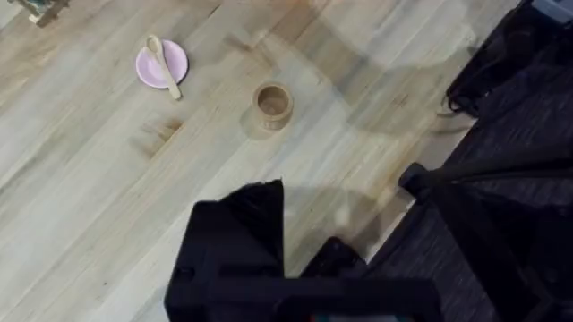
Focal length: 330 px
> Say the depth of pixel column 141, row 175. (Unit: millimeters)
Approximately 493 mm.
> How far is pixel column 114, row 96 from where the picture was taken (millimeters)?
About 507 mm.
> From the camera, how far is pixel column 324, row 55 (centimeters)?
About 53.5 cm.
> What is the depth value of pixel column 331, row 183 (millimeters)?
507 mm or so.
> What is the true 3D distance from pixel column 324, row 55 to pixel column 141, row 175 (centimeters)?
I'd say 34.6 cm.
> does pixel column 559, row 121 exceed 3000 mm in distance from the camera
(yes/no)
No.
